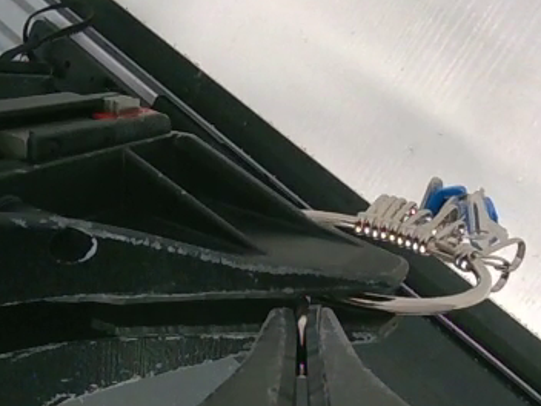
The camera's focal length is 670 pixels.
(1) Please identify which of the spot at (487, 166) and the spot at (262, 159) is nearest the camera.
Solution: the spot at (487, 166)
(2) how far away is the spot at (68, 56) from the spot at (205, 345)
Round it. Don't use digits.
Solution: forty-four centimetres
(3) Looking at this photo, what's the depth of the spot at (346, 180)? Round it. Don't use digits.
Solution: forty-four centimetres
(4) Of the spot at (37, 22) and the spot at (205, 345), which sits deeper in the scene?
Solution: the spot at (37, 22)
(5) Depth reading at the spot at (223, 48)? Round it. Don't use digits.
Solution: forty-eight centimetres
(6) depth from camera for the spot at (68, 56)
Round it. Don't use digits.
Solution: fifty-five centimetres
